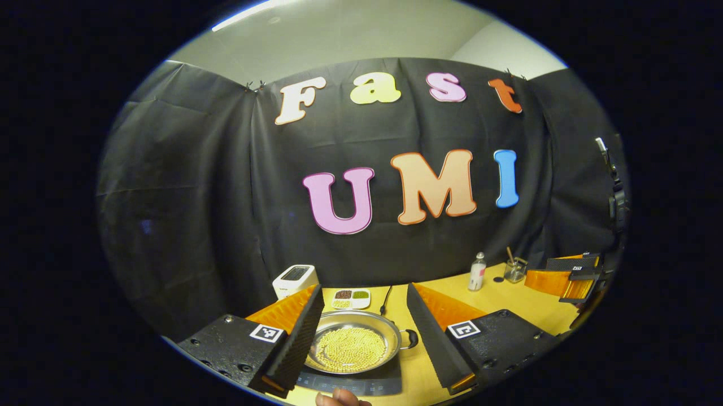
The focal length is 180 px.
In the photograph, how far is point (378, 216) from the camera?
68.6 centimetres

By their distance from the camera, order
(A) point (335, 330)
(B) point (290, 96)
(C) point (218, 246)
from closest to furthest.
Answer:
(A) point (335, 330) < (C) point (218, 246) < (B) point (290, 96)

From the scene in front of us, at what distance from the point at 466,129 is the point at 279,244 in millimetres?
1004

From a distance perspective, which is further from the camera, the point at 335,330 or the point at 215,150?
the point at 215,150

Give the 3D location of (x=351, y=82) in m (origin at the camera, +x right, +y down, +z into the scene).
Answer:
(-0.052, -0.677, 0.677)

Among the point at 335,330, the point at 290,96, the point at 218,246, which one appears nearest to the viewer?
the point at 335,330

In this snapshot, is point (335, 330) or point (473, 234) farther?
point (473, 234)

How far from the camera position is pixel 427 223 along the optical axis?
0.67 metres

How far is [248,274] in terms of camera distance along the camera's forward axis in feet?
2.20

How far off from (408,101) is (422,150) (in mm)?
262

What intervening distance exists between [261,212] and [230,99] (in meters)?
0.76

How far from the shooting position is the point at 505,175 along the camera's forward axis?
0.60 meters

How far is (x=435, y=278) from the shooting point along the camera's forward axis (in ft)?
2.35

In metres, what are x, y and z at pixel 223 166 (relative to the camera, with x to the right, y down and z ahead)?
(-0.628, -0.207, 0.627)

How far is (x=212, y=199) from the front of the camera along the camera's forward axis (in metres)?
0.56

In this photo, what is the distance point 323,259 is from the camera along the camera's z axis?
738 millimetres

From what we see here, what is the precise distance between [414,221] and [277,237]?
0.61 meters

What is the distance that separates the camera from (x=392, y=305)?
1.865 feet

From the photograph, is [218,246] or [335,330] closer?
[335,330]

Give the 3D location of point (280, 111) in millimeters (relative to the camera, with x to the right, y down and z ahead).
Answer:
(-426, -562, 752)

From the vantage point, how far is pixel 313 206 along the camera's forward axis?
71.6 centimetres

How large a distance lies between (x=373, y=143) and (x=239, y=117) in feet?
2.51

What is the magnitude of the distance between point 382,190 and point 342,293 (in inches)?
19.92
